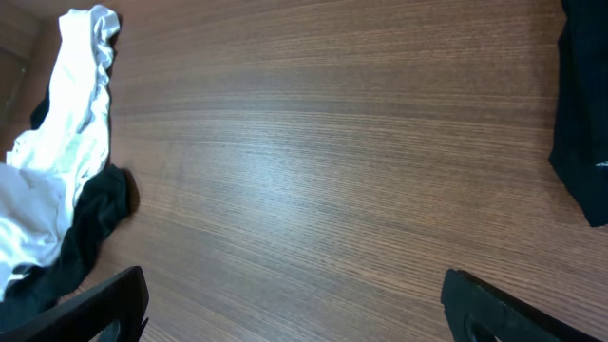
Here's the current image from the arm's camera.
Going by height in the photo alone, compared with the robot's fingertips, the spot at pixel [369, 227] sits higher.
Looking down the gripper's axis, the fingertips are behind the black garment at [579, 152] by 11.5 centimeters.
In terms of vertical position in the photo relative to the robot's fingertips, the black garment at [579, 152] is further up.
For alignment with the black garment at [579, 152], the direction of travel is right.
